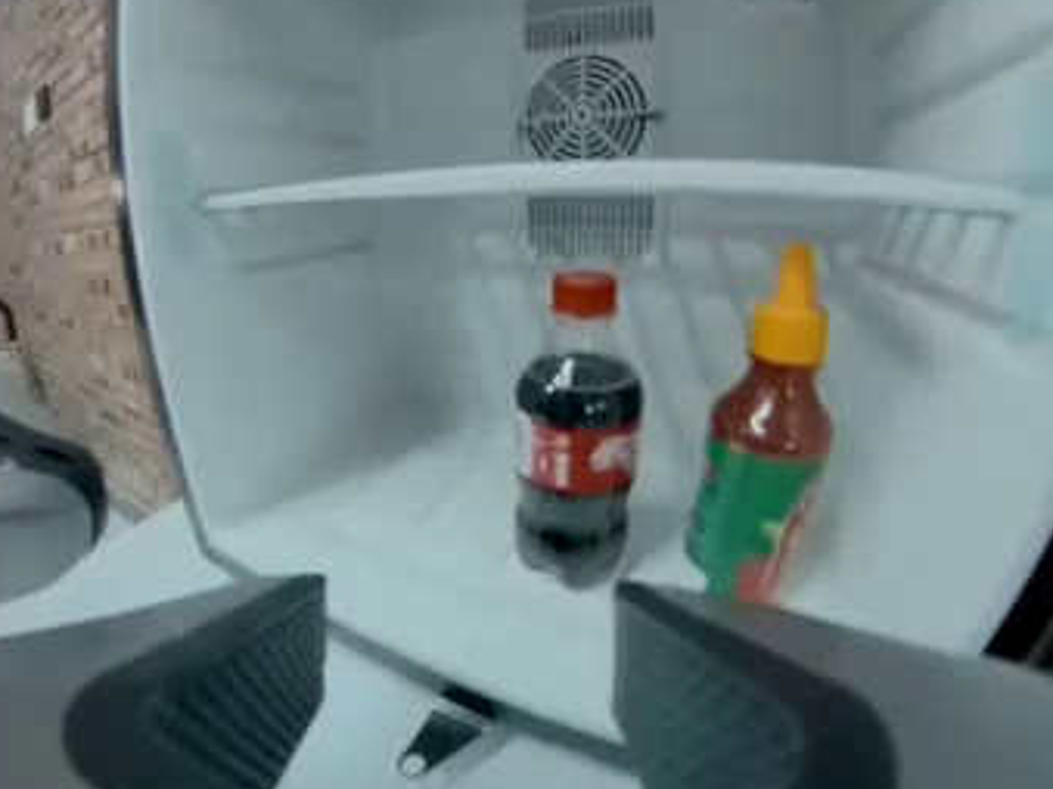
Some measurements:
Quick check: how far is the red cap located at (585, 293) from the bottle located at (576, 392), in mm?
Approximately 43 mm

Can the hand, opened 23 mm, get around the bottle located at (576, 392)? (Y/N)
N

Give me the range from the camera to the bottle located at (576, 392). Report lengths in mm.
Approximately 198 mm

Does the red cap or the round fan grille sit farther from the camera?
The round fan grille

